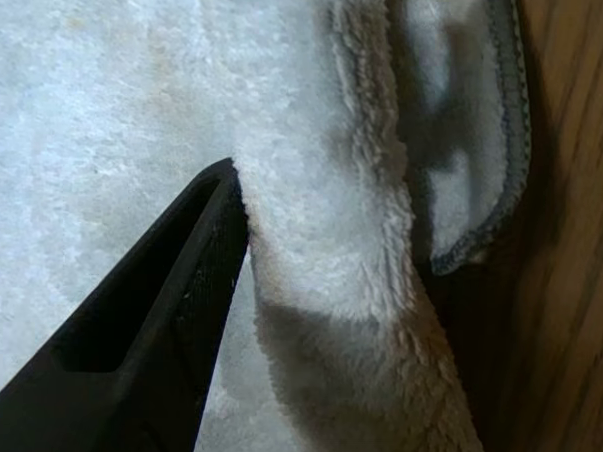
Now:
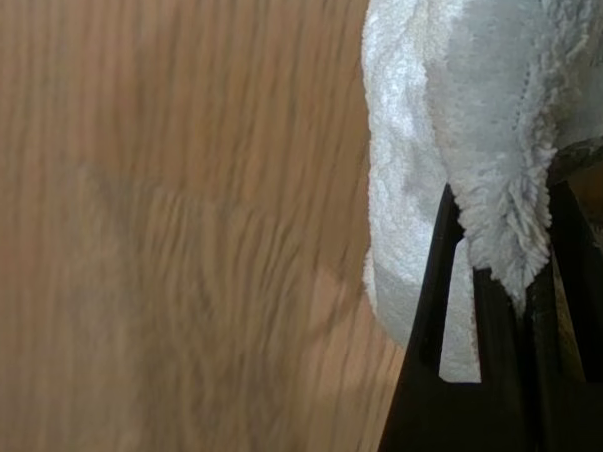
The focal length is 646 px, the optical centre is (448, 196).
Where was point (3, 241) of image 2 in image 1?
out of view
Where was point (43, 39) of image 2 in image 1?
out of view
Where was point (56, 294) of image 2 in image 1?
out of view
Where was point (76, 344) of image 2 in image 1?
out of view
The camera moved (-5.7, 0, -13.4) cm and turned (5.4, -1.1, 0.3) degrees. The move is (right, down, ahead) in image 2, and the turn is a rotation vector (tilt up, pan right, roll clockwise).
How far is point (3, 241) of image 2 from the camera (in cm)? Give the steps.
In image 1: out of view, so can't triangulate
Depth by eye ≈ 32.6 cm
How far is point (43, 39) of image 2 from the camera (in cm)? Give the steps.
In image 1: out of view, so can't triangulate
Depth by eye ≈ 29.3 cm
